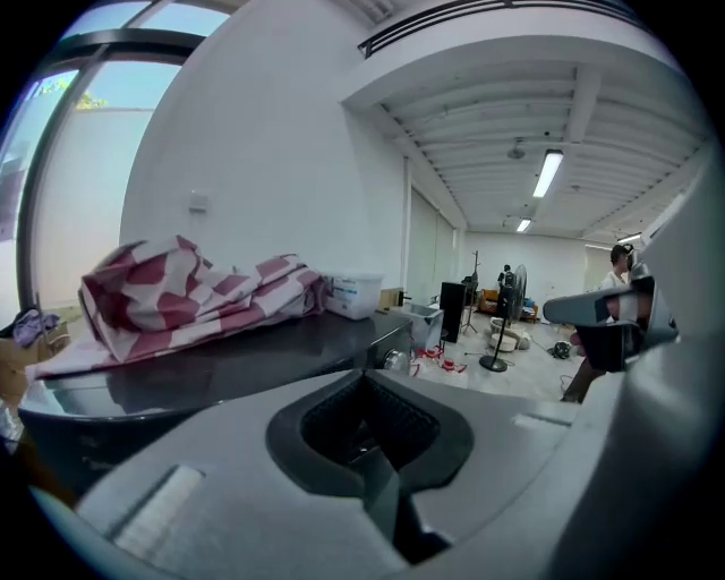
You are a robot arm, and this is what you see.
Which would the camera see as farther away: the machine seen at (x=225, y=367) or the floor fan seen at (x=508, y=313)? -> the floor fan
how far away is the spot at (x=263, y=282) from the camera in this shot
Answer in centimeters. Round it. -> about 29 centimeters
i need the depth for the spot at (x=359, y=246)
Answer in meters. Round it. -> about 1.46 meters
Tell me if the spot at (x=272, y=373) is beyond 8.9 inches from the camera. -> no
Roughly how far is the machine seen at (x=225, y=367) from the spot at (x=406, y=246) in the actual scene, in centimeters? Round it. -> about 210 centimeters
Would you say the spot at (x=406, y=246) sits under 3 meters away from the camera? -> yes
